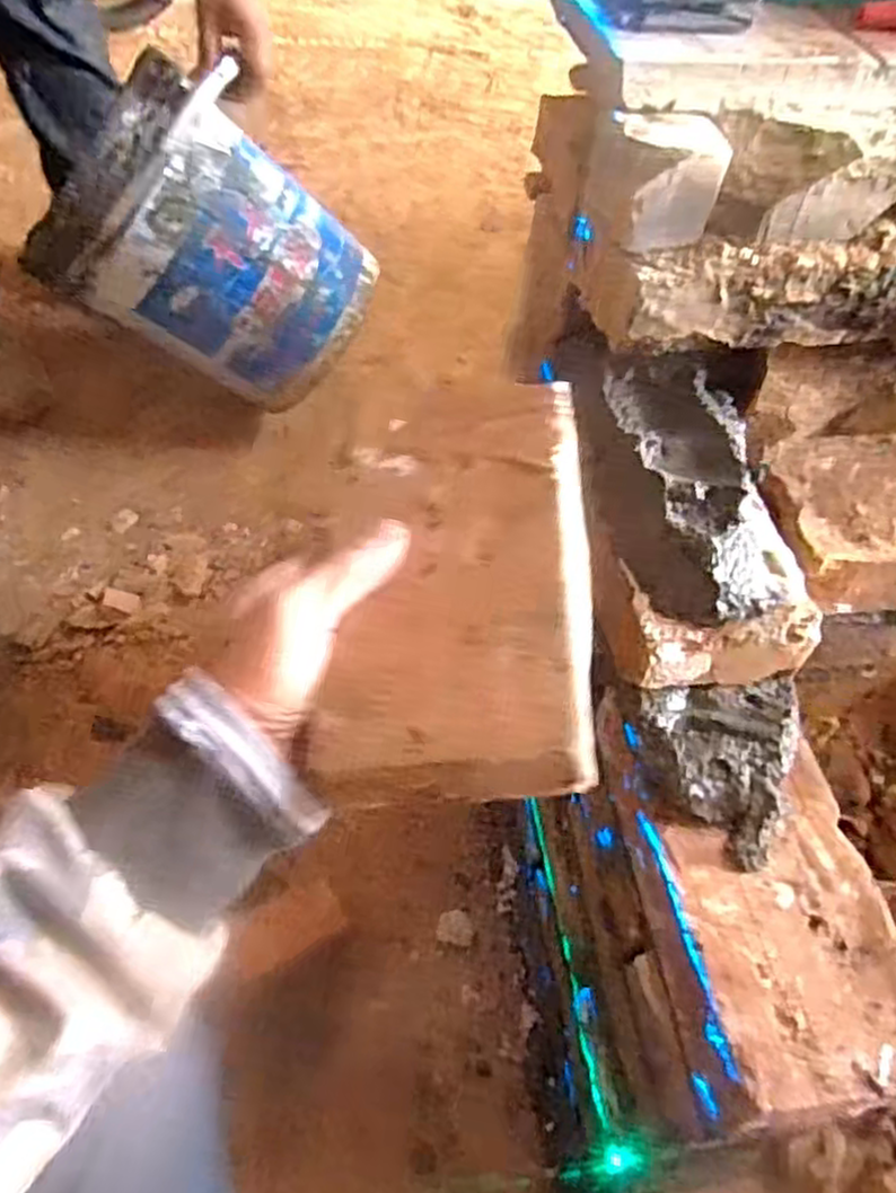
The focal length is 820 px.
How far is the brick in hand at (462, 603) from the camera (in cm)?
36.6
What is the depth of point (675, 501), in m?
0.469
